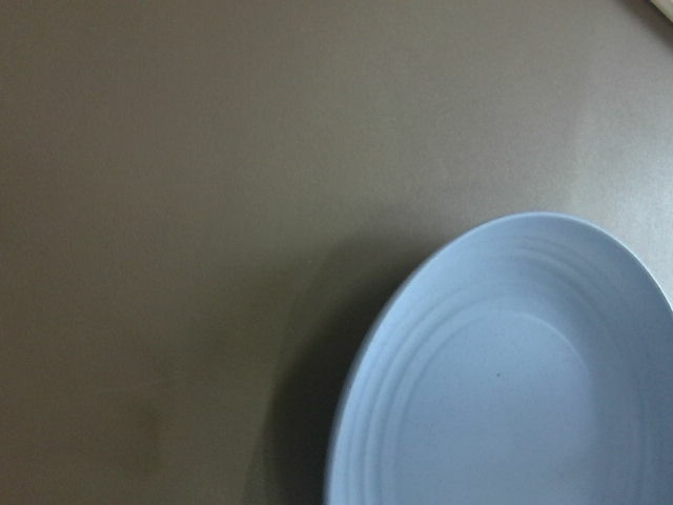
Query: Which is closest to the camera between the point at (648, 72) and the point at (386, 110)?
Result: the point at (386, 110)
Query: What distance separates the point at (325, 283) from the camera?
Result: approx. 21.2 centimetres
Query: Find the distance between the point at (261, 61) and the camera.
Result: approx. 20.8 centimetres
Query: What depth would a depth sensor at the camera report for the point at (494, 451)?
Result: approx. 23.4 centimetres
